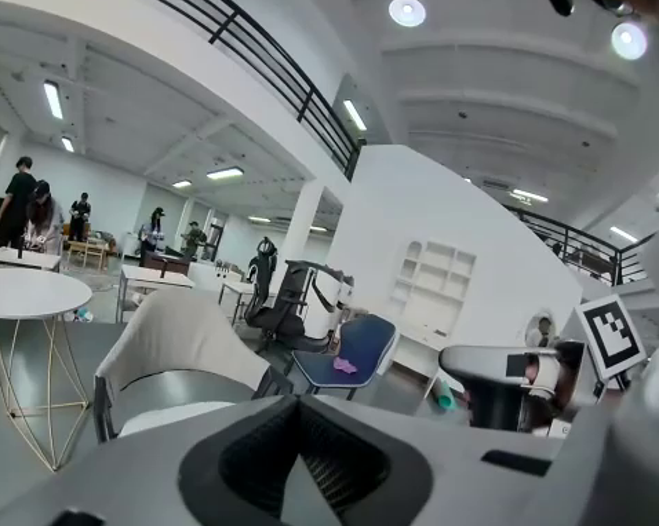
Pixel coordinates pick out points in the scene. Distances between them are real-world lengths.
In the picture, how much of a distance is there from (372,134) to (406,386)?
6143mm

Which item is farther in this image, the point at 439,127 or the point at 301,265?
the point at 439,127

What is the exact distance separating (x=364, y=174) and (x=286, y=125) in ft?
6.031

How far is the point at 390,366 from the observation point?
9.434ft

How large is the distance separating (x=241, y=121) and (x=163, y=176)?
13.226 feet

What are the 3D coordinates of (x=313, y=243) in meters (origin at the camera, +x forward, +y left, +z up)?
(6.003, 0.446, 0.580)

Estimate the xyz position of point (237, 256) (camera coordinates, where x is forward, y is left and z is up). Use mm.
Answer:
(5700, 2645, 231)

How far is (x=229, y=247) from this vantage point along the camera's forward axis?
17.866ft

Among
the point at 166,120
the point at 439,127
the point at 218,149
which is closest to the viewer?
the point at 166,120

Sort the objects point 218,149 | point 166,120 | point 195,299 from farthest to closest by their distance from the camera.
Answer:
point 218,149 → point 166,120 → point 195,299

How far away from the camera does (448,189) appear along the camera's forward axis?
3031 millimetres

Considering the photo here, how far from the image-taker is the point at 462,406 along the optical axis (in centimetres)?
212.1

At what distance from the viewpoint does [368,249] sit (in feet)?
11.100

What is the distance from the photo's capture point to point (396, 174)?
11.404ft

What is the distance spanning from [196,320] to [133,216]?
612.4 centimetres

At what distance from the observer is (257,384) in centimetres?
56.9

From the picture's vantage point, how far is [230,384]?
120.9 cm

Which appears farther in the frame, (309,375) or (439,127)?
(439,127)

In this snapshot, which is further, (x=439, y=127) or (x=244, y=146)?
(x=439, y=127)

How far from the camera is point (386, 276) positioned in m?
3.138

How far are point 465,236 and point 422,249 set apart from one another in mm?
642

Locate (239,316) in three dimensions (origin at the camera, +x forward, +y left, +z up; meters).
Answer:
(2.561, 1.211, -0.703)

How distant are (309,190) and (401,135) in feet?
13.825
